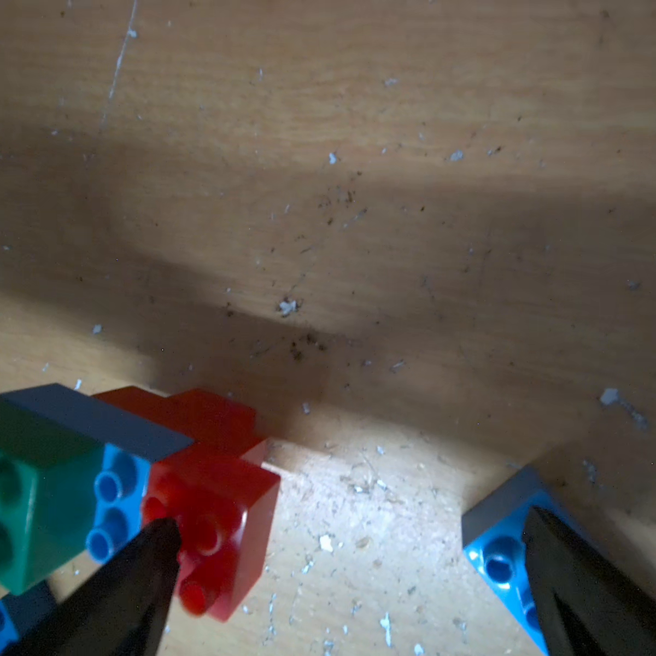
Q: From the camera's view, which side of the square dark blue lego brick near (491, 525) faces away from the green brick near (36, 513), left or right, so a sideways reach there won't hit the green brick near (36, 513)?
A: right
Q: If the gripper swept sideways toward the square dark blue lego brick near (491, 525), which of its sides, left or right, would the gripper reach last, as seen from the camera?
A: right
Q: If this photo were printed and then turned round through a half circle, which side would the green brick near (36, 513) be on, left or right?
A: right
